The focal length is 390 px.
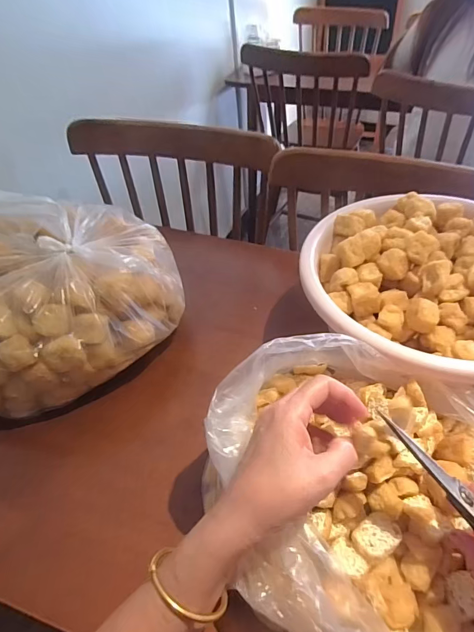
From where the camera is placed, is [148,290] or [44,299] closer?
[44,299]

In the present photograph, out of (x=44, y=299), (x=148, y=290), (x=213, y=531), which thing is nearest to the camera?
(x=213, y=531)

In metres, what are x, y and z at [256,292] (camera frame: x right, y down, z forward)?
(0.038, -0.034, 0.667)

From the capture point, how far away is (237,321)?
1.934ft

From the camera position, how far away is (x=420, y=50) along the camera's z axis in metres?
1.241

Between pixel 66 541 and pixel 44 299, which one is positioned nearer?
pixel 66 541

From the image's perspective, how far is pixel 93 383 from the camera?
47.8 centimetres

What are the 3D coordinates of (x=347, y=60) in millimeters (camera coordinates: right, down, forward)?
(367, -805, 1308)

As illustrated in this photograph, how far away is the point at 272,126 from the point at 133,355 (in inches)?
53.55

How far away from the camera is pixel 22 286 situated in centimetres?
43.3

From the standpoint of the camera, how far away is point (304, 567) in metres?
0.263

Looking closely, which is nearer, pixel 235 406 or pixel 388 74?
pixel 235 406

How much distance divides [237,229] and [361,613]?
2.547ft

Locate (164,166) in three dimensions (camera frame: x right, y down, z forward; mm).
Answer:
(-143, -309, 900)

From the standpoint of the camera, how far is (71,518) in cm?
39.3

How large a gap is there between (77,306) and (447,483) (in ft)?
1.275

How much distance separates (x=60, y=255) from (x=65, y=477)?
238mm

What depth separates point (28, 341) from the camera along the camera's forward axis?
0.429 m

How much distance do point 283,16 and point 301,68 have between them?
879 millimetres

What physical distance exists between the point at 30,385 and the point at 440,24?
1455 mm

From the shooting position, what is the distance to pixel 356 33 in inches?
81.77

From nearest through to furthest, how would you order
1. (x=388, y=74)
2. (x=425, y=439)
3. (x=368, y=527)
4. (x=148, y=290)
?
(x=368, y=527) → (x=425, y=439) → (x=148, y=290) → (x=388, y=74)

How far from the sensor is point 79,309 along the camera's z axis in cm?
44.0
